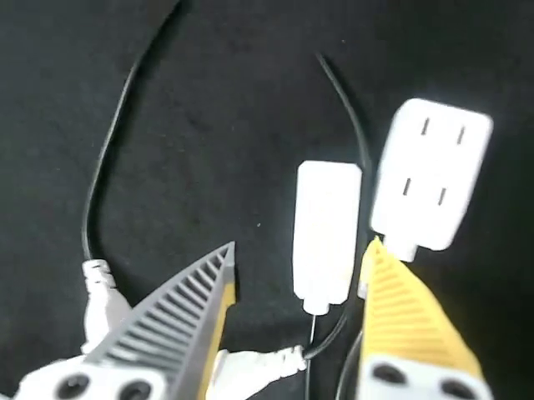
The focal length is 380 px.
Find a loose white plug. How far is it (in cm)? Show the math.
Pixel: (325, 220)
Edge pixels: (293, 237), (355, 241)
Size in pixels = √((355 - 293)² + (241 - 237)²) = 62 px
True size ≈ 2.2 cm
Distance = focal length · true size / size in pixels = 380 · 2.2 / 62 = 13.5 cm
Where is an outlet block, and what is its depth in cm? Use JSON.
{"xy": [430, 207], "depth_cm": 13.1}
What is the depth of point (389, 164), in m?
0.134
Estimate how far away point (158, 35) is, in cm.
16.7
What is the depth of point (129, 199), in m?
0.170
